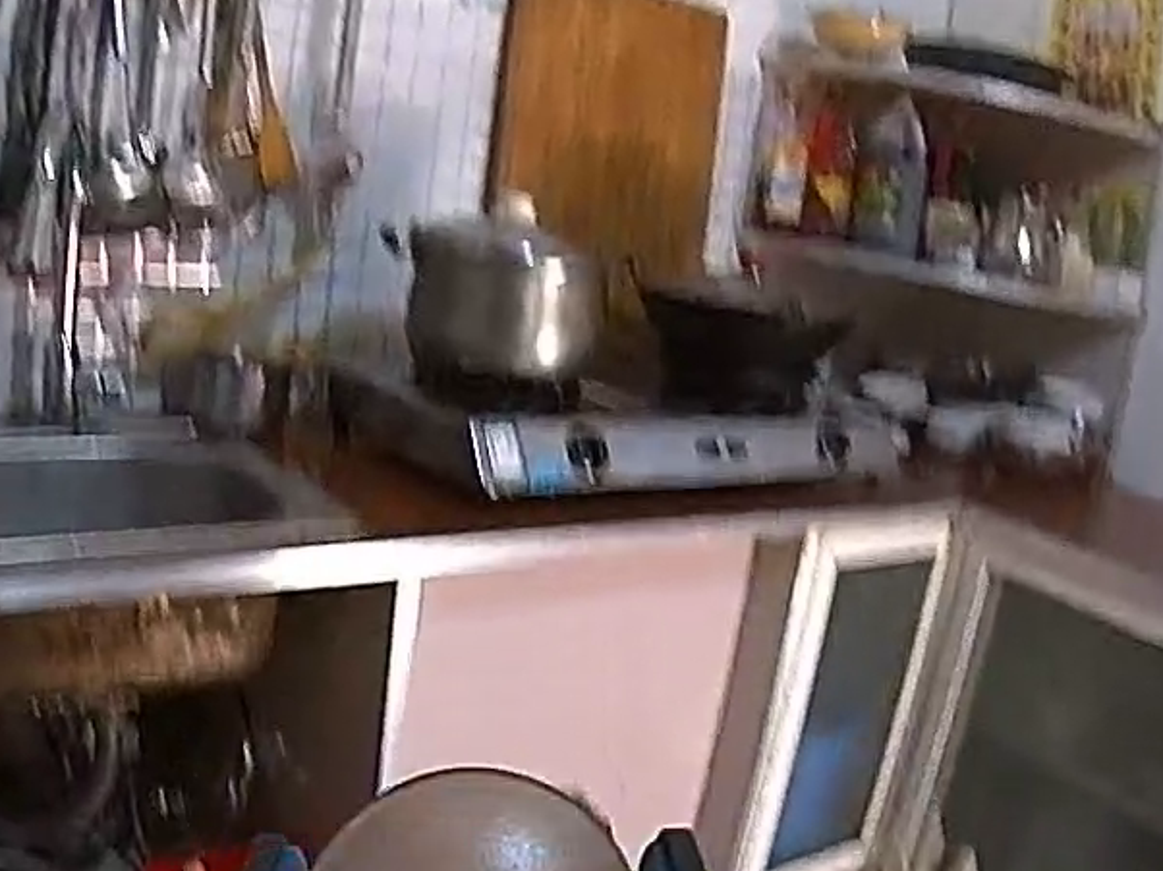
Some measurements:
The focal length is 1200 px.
<question>Which half of the picture (left or right) would you mask so that the part of the steel sink located at [60, 495] stays visible?</question>
<answer>right</answer>
<question>If the image were rotated by two quarter turns, would the steel sink located at [60, 495] sit on the left or right?</question>
<answer>right</answer>
